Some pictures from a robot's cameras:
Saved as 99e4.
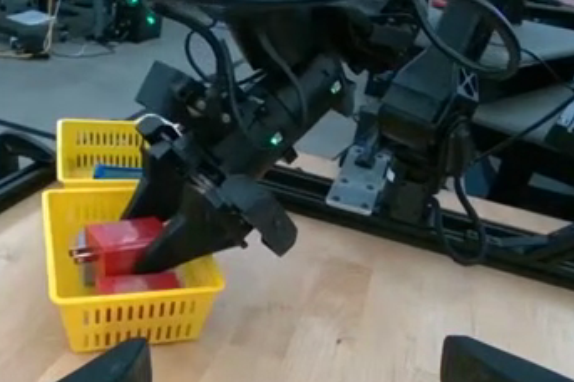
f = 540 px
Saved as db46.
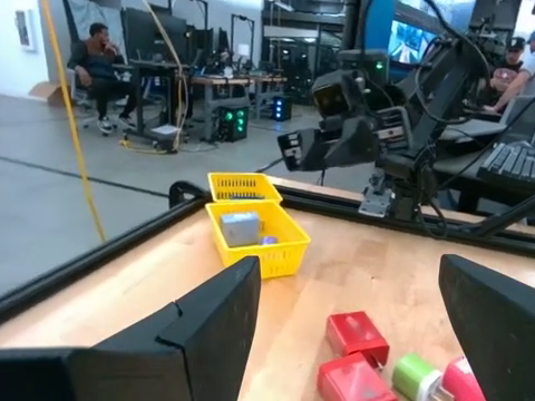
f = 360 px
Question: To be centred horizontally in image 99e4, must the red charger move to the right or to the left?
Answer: Right

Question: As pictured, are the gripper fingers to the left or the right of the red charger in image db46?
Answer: Left

